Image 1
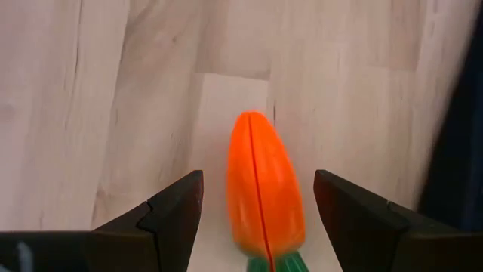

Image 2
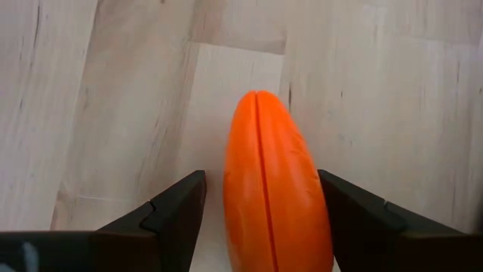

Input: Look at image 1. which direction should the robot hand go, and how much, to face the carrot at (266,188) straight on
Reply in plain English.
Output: 0.2 centimetres right and 0.8 centimetres down in the gripper's frame.
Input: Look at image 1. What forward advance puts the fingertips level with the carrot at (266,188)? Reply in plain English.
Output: The carrot at (266,188): 0.6 centimetres.
